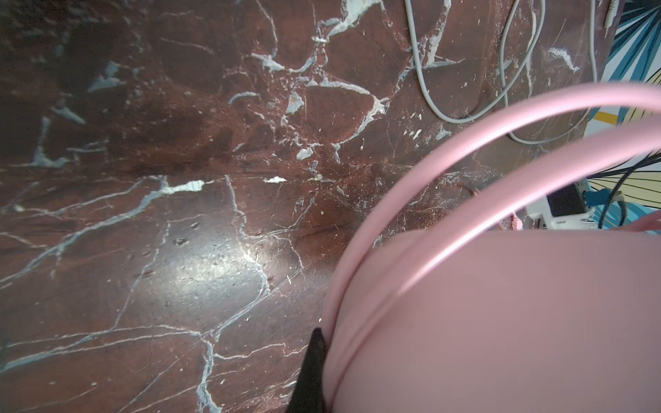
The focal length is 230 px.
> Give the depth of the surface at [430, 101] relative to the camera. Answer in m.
0.213 m
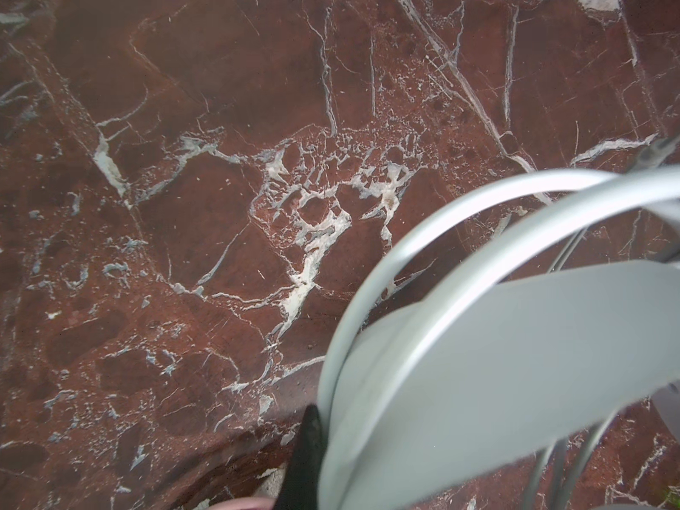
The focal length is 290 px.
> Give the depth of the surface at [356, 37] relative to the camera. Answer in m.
0.255 m
